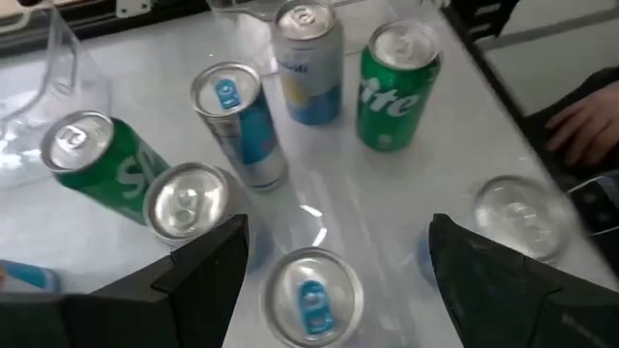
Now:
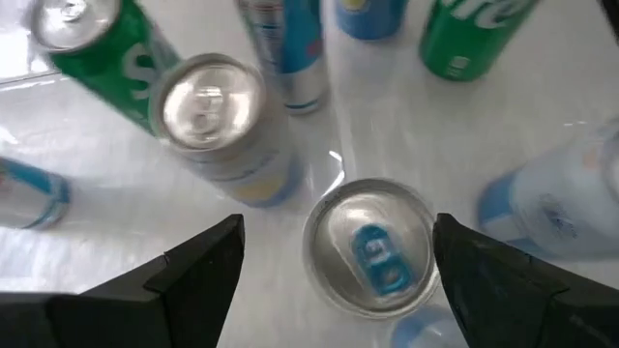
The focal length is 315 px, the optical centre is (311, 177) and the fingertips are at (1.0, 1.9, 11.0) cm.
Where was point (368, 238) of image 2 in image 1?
[307, 290]
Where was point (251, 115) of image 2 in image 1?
[222, 207]
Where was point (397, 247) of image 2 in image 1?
[328, 297]
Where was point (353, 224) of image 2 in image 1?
[298, 280]
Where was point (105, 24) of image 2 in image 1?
[104, 147]
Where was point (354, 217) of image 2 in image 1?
[299, 275]
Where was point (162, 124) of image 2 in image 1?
[154, 221]
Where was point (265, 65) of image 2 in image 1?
[231, 160]
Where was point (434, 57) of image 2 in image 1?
[366, 135]
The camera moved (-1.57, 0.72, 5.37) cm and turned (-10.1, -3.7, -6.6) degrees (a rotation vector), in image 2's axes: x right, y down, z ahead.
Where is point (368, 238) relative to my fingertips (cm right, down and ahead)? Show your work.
Same point in image 1: (307, 290)
Lens distortion: small
Corrected for the turn = (307, 290) rotated by (10.1, 3.7, 6.6) degrees = (318, 231)
Parallax in x = 318 - 368 = -50 px
Pixels from centre = 318 - 311 = 7 px
Depth = (focal length * move right - pixels from centre * move ahead) / parallax = (315 * (-1.57) - 7 * 5.37) / (-50) = (-494.55 - 37.59) / (-50) = -532.14 / (-50) = 10.6 cm
Right of the camera = (x - centre x) * depth / focal length = (368 - 311) * 10.6 / 315 = 1.9 cm
Down from the camera = (y - centre y) * depth / focal length = (238 - 177) * 10.6 / 315 = 2.1 cm
From the fingertips = (right, down, depth) - fingertips = (1.9, 2.1, 10.6) - (1.0, 1.9, 11.0) = (0.9, 0.2, -0.4) cm
If I closed now, would that point be between the fingertips? yes
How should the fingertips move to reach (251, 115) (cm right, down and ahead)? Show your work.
Same point in image 1: (222, 207)
Lens distortion: small
Corrected for the turn = (222, 207) rotated by (10.1, 3.7, 6.6) degrees = (244, 142)
Parallax in y = 142 - 115 = 27 px
Pixels from centre = 142 - 177 = -35 px
Depth = (focal length * move down - pixels from centre * move ahead) / parallax = (315 * 0.72 - (-35) * 5.37) / 27 = (226.8 - (-187.95)) / 27 = 414.75 / 27 = 15.4 cm
Right of the camera = (x - centre x) * depth / focal length = (251 - 311) * 15.4 / 315 = -2.9 cm
Down from the camera = (y - centre y) * depth / focal length = (115 - 177) * 15.4 / 315 = -3.0 cm
From the fingertips = (right, down, depth) - fingertips = (-2.9, -3.0, 15.4) - (1.0, 1.9, 11.0) = (-3.9, -4.9, 4.4) cm
If I closed now, would that point be between the fingertips? no
